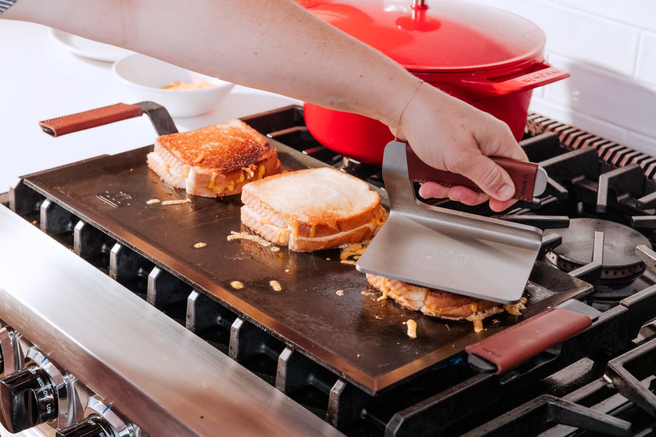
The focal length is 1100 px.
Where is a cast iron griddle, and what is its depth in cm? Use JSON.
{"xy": [304, 286], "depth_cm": 93.3}
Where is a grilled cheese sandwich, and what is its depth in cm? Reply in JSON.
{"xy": [214, 159], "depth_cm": 111.1}
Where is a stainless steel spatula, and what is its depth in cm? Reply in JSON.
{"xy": [452, 236], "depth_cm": 94.5}
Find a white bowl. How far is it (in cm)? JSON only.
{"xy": [164, 75], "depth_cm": 145.6}
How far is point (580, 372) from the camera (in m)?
0.890
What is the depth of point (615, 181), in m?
1.108
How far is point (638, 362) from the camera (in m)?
0.856
